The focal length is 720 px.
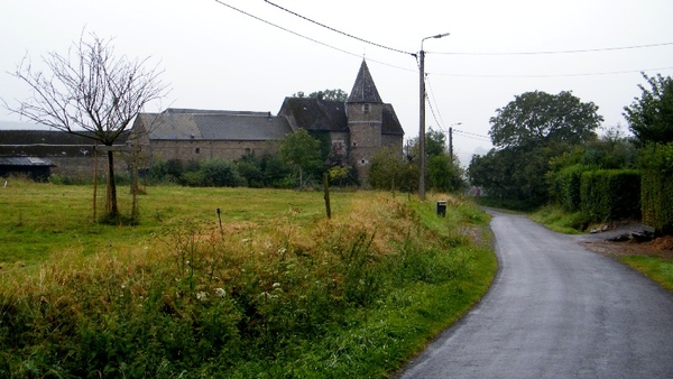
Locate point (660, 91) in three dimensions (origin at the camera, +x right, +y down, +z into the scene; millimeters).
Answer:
(11460, -3476, 25625)

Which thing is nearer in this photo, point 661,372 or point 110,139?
point 661,372

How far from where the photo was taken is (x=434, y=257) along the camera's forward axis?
1808 cm

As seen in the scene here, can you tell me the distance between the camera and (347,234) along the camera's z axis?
15125 millimetres

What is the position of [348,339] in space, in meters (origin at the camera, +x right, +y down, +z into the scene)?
(0.16, 2.01, 9.70)

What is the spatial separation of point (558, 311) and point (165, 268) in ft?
23.1

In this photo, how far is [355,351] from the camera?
913 centimetres

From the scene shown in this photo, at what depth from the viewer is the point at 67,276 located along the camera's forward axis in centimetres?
870

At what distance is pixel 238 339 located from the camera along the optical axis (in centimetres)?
872

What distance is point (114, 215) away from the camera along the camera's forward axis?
1950cm

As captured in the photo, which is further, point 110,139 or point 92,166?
point 92,166

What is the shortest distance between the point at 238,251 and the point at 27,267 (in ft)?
10.2

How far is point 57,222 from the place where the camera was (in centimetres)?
1806

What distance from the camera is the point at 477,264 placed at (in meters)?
19.4

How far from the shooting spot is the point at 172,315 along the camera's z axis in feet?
28.4

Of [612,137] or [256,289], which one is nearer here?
[256,289]

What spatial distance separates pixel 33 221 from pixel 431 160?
3862cm

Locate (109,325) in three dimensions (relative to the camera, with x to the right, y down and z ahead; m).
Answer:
(-2.40, 1.44, 7.63)

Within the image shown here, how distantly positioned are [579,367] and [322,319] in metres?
3.63

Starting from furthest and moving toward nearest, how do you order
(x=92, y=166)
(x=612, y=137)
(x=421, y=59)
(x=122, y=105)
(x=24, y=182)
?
1. (x=92, y=166)
2. (x=612, y=137)
3. (x=24, y=182)
4. (x=421, y=59)
5. (x=122, y=105)

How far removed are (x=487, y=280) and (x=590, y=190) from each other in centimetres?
2305

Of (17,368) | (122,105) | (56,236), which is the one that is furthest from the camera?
(122,105)

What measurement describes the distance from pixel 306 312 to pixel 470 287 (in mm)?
6260
